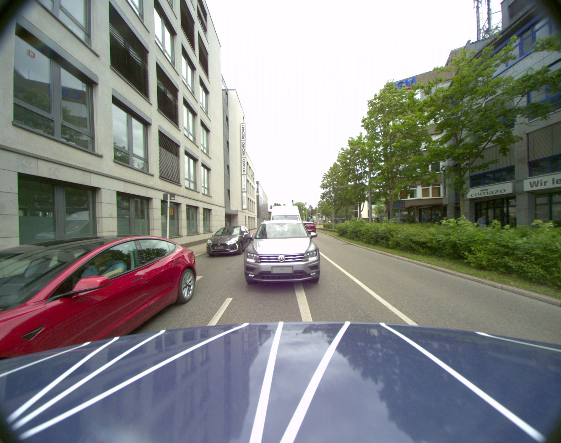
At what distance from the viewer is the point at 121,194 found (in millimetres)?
7580

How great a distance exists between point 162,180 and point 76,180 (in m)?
4.61

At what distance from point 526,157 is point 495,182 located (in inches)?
89.6

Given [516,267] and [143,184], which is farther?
[143,184]

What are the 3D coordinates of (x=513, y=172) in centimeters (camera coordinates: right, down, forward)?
(1546, -340, 1316)

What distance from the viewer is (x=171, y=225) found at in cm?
1138

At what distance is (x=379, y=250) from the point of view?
10756 millimetres

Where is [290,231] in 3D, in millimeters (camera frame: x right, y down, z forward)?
(305, 247, 6448)

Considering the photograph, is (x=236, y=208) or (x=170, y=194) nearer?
(x=170, y=194)

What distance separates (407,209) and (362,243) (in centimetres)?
1884

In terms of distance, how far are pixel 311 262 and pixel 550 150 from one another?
1681 centimetres

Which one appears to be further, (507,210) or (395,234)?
(507,210)

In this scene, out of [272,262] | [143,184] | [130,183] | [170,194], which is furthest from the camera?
[170,194]

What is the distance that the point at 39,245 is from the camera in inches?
202

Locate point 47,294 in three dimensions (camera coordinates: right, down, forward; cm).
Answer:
(-234, 71, 196)

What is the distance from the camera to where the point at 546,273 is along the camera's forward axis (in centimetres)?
399

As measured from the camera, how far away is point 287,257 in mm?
4321

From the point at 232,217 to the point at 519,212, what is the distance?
27.2 metres

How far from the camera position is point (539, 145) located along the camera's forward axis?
460 inches

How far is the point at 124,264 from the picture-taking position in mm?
2792

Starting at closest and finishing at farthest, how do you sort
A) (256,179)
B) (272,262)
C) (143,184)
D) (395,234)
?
(272,262) → (143,184) → (395,234) → (256,179)

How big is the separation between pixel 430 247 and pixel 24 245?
1224cm

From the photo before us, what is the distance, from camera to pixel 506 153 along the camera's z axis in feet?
39.6
